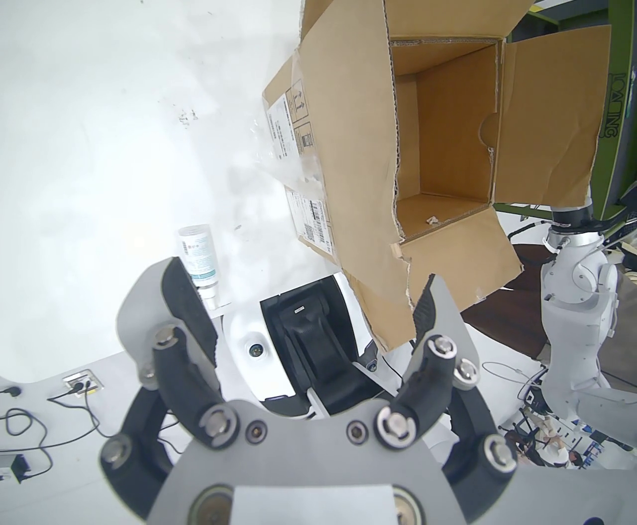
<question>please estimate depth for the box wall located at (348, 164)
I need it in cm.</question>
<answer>19.4 centimeters</answer>
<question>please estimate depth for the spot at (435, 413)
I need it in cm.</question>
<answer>6.6 centimeters</answer>
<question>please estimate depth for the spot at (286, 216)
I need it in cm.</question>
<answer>42.4 centimeters</answer>
